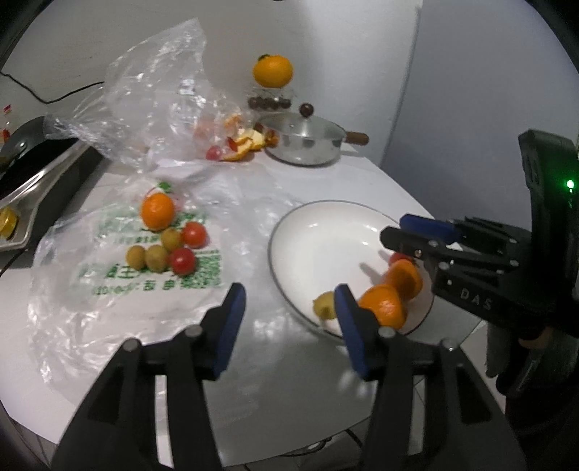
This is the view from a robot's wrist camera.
plastic bag pixel: (x=108, y=308)
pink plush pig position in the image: no pink plush pig in view
the point at (x=373, y=84) depth estimate: 62.0 centimeters
